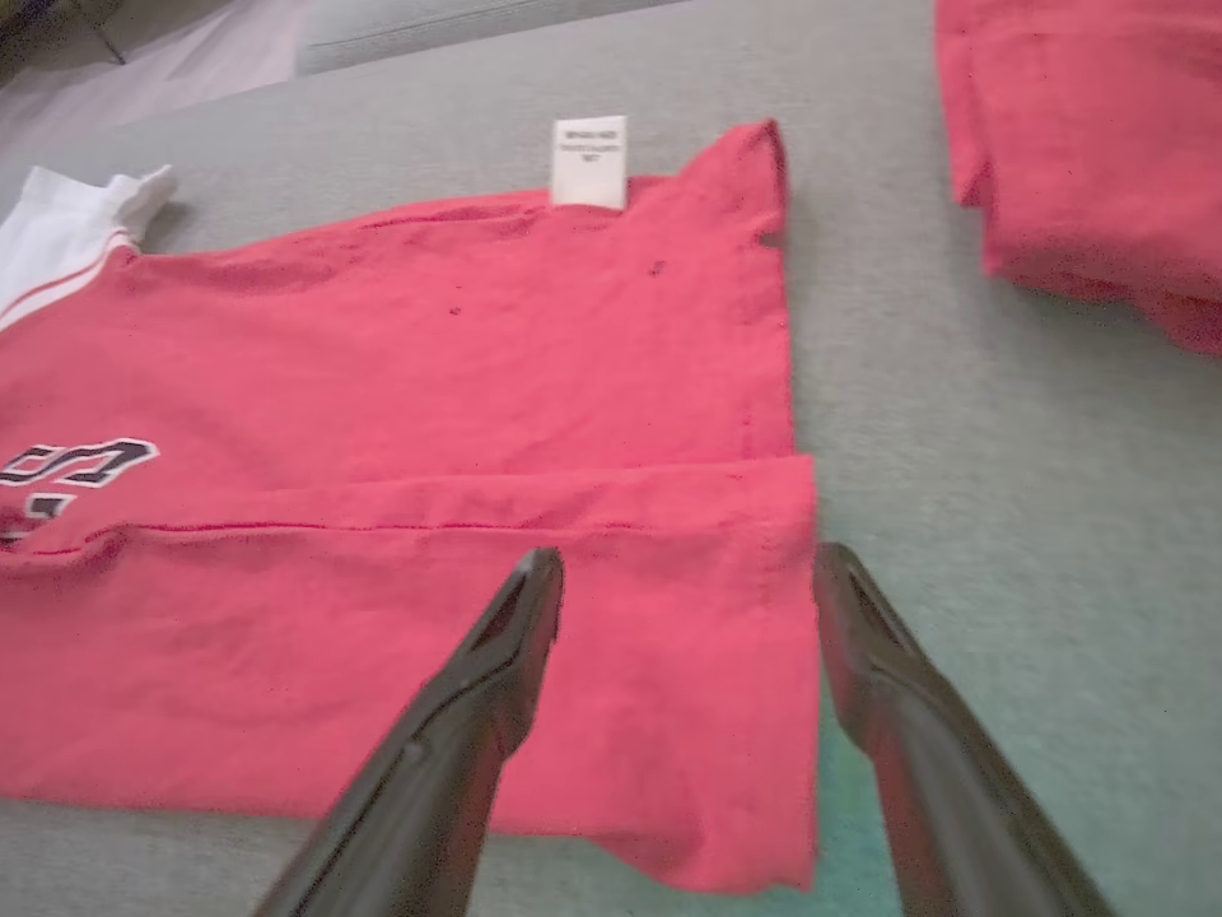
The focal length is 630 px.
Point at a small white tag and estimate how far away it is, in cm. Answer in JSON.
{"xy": [588, 161], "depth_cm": 22.9}
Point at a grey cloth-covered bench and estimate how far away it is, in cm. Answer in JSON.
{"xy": [1134, 510], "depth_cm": 14.9}
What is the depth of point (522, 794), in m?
0.135
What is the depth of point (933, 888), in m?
0.061
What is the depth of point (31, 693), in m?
0.173
